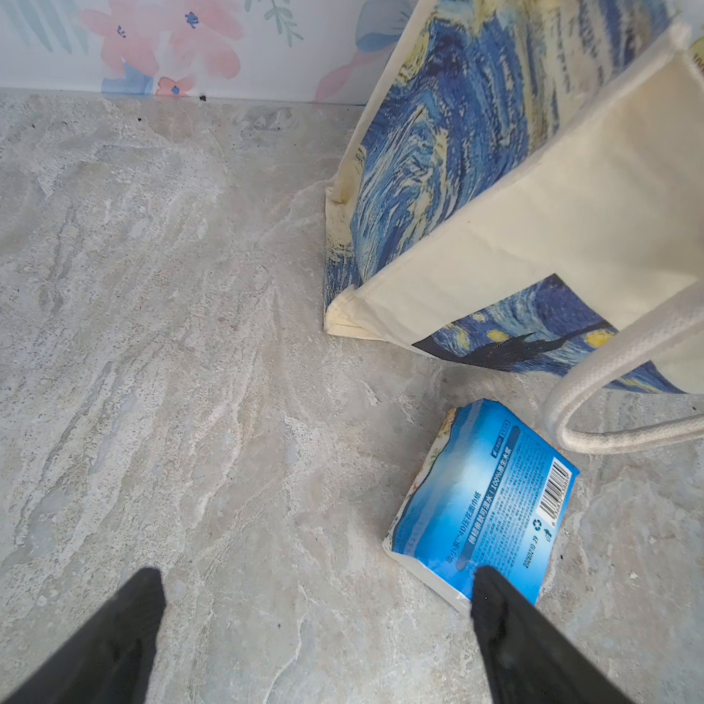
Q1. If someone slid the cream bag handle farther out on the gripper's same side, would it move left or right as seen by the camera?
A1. right

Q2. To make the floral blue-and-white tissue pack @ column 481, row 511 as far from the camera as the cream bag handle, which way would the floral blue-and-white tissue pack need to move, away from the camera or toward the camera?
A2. toward the camera

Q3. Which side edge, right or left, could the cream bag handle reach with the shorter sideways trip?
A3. right

